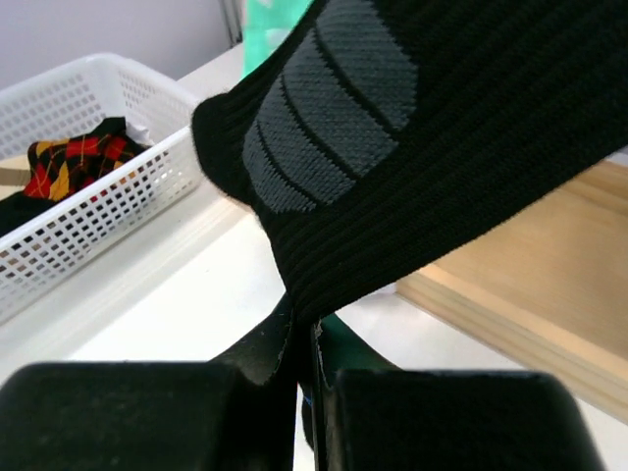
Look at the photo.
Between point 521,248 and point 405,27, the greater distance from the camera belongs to point 521,248.
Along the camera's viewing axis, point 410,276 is 0.339 m out.
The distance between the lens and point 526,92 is 0.067 m.
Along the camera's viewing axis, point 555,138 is 0.067 m out.
